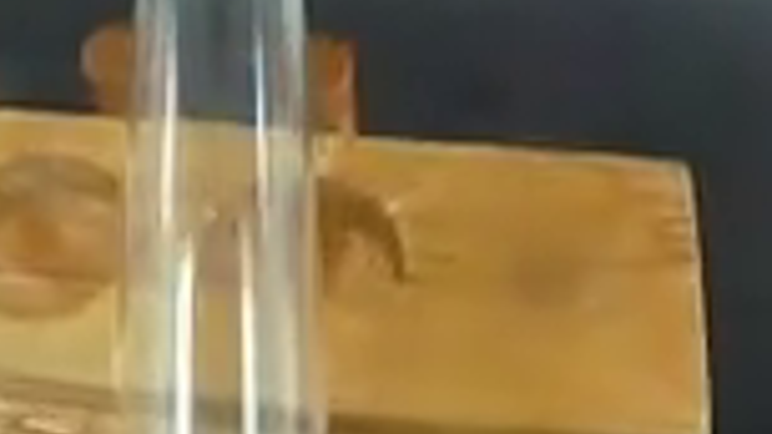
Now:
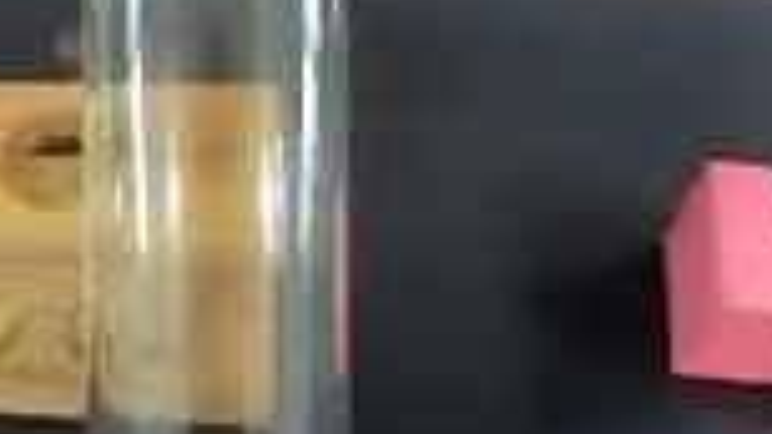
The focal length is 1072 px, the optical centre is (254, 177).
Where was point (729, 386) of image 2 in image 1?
out of view
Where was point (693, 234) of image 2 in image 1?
out of view
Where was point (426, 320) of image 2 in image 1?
out of view
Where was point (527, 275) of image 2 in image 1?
out of view
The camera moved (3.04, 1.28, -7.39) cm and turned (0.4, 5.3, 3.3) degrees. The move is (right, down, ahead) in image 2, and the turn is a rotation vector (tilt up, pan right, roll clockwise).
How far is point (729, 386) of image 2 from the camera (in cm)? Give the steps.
Match in image 1: out of view, so can't triangulate
Depth ≈ 25.1 cm
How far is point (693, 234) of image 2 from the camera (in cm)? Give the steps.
Match in image 1: out of view, so can't triangulate
Depth ≈ 24.9 cm
